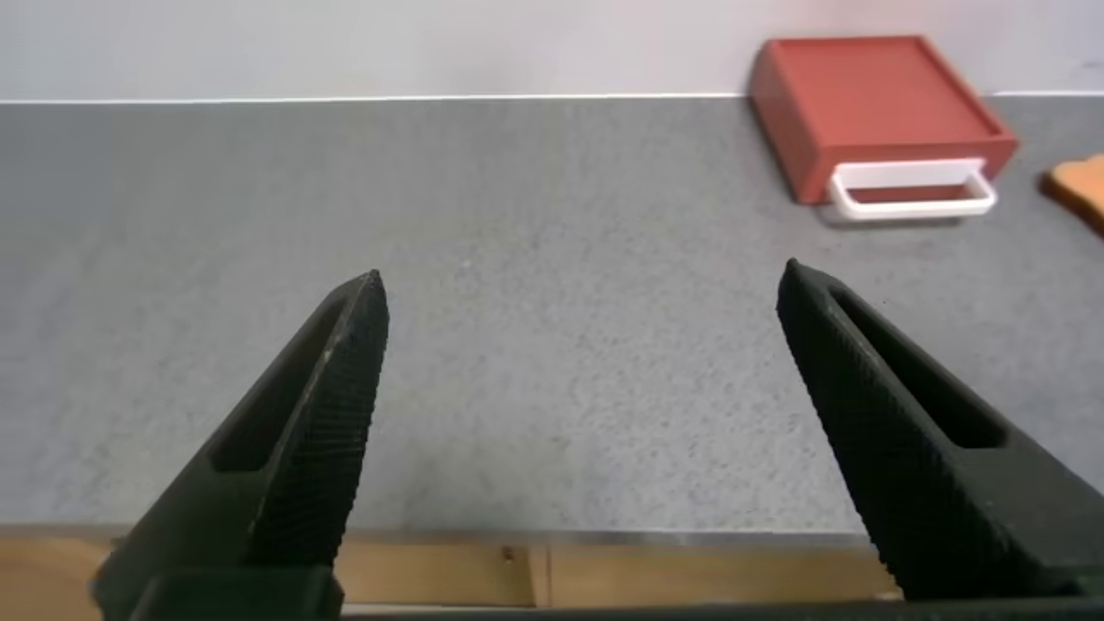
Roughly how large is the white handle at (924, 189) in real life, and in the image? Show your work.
Actual size ≈ 15.7 cm
Opposite edges: (828, 192), (990, 187)
Size in pixels = √((990 − 828)² + (192 − 187)²) = 162 px
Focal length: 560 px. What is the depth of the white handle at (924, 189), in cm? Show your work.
Distance from the camera = focal length × actual size ÷ size in pixels = 560 × 15.7 ÷ 162 = 54.3 cm
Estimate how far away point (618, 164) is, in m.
0.654
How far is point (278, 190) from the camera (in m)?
0.639
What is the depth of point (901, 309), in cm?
51.4
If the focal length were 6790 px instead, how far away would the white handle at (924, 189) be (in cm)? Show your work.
Distance from the camera = focal length × actual size ÷ size in pixels = 6790 × 15.7 ÷ 162 = 658.0 cm
